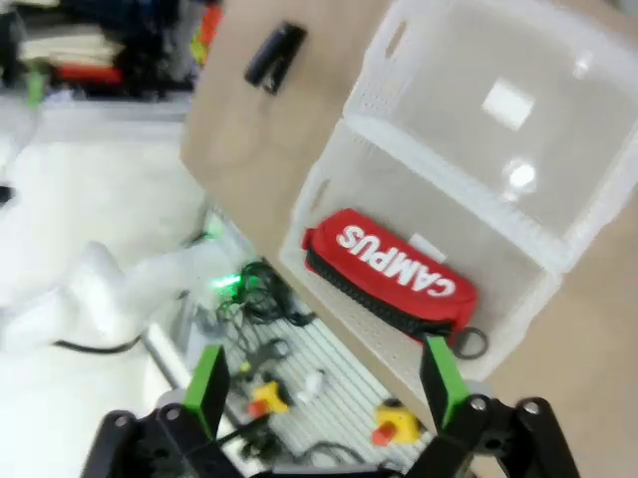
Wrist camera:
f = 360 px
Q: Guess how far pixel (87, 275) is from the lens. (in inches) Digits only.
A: 24.1
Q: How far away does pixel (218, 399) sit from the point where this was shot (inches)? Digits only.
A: 4.6
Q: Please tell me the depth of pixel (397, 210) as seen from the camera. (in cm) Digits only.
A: 44.8
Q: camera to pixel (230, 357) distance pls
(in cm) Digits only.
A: 96.9
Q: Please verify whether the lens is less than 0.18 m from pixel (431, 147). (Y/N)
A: N
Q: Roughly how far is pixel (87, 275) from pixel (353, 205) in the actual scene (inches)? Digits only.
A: 20.9
